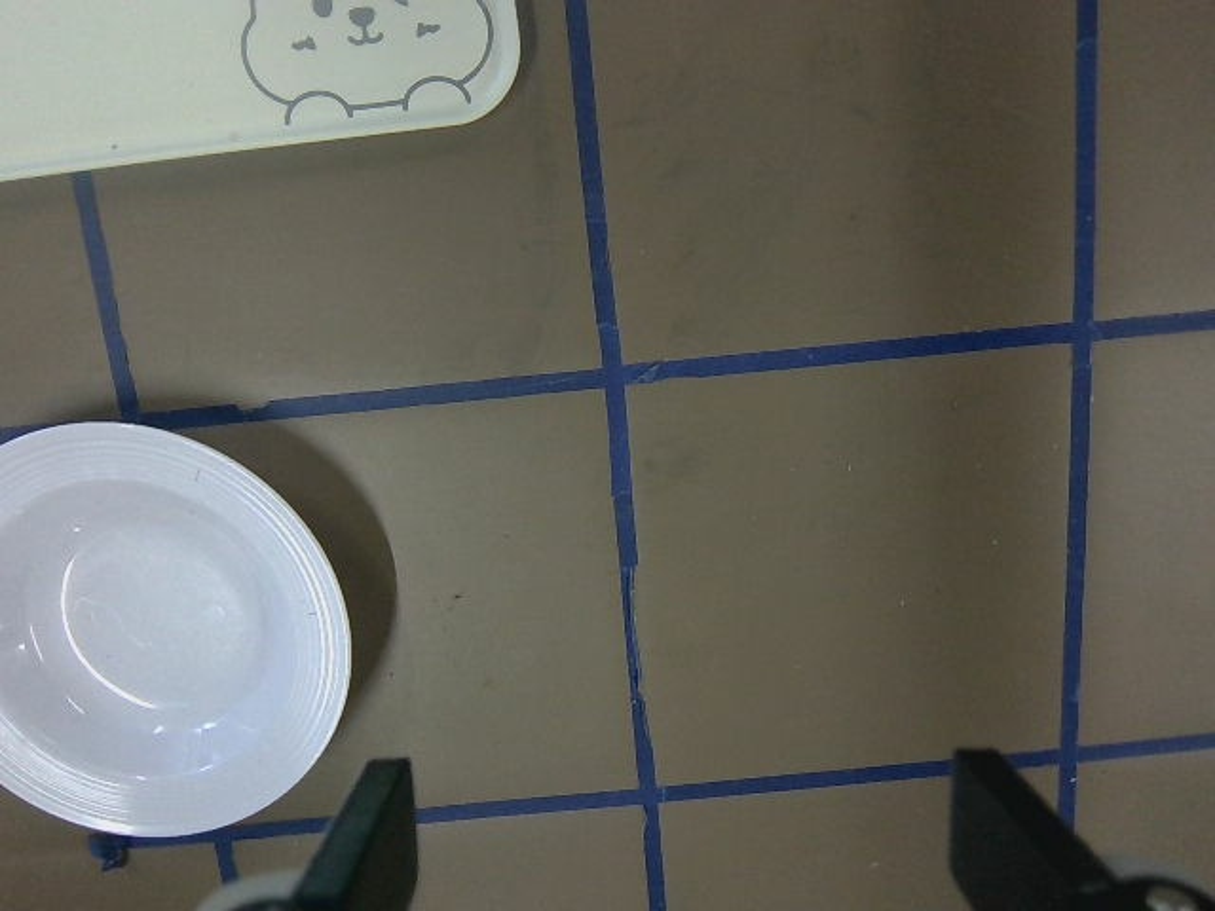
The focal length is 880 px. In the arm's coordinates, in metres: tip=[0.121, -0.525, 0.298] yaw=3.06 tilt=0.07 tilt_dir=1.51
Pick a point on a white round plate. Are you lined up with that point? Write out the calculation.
White round plate: pixel (175, 631)
Going straight down, the gripper lands at: (635, 472)
Error right in the picture ≈ -0.247 m
Error up in the picture ≈ -0.082 m
Picture right, in the arm's axes = (cos(yaw), sin(yaw)) = (cos(3.06), sin(3.06)) = (-0.997, 0.082)
Picture up, in the arm's axes = (-sin(yaw), cos(yaw)) = (-0.082, -0.997)
Move = error right × picture right + error up × picture up = -0.247 × (-0.997, 0.082) + (-0.082) × (-0.082, -0.997) = (0.253, 0.062) m
New position = tip + move = (0.121, -0.525) + (0.253, 0.062) = (0.374, -0.463) m
Distance to move = √(0.253² + 0.062²) = 0.260 m
Lined up (within 0.02 m)? 0.260 ≥ 0.02, so no
